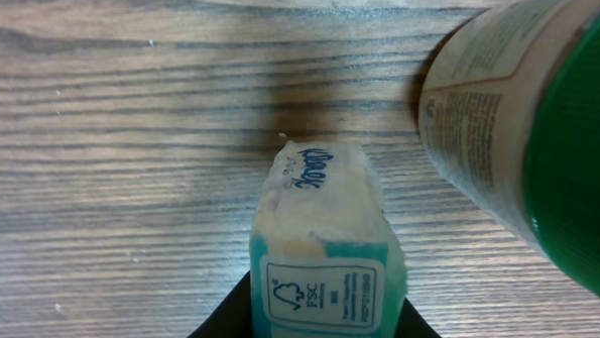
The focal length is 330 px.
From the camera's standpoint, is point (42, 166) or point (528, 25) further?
point (42, 166)

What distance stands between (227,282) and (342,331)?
89mm

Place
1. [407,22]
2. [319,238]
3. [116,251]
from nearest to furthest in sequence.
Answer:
[319,238], [407,22], [116,251]

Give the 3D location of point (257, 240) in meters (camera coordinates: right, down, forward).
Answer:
(-0.008, 0.014, 0.064)

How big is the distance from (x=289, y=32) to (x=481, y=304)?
0.139 meters

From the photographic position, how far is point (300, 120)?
0.391 feet

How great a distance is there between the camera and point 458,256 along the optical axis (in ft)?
0.446

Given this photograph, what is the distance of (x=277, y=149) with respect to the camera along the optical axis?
0.123 metres

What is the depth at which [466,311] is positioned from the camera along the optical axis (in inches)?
5.68

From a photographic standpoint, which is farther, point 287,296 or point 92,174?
point 92,174

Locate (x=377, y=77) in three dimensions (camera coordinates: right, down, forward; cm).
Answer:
(2.7, -3.2, 11.4)

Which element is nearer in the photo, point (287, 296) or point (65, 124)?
point (287, 296)

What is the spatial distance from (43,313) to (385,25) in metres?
0.183

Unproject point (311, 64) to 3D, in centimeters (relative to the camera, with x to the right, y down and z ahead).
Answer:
(0.4, -3.6, 11.3)

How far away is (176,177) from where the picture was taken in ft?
0.414

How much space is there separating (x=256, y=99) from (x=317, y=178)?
0.170 feet

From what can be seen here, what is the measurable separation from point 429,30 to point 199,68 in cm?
8.0

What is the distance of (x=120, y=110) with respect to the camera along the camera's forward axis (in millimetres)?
118

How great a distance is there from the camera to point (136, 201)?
0.423ft

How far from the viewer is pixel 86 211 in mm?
131

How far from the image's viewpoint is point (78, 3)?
0.354 ft

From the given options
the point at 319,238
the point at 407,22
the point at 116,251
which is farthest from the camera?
the point at 116,251

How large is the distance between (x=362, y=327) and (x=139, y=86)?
105mm
